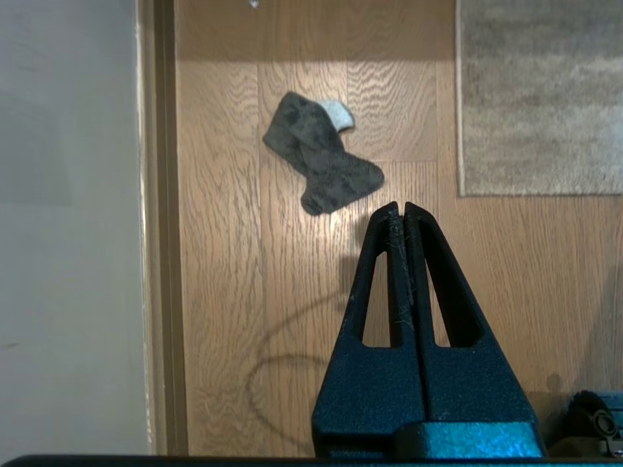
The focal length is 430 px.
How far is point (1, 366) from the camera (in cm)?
32.6
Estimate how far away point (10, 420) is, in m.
0.336
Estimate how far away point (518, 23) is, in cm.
59.4
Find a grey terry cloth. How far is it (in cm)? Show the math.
Position in the image: (346, 177)
Endpoints: (273, 116), (353, 201)
Size in pixels = sqrt((353 - 273)^2 + (201 - 116)^2) = 117 px
Actual size ≈ 15.7 cm
Distance = focal length * actual size / size in pixels = 430 * 15.7 / 117 = 57.7 cm
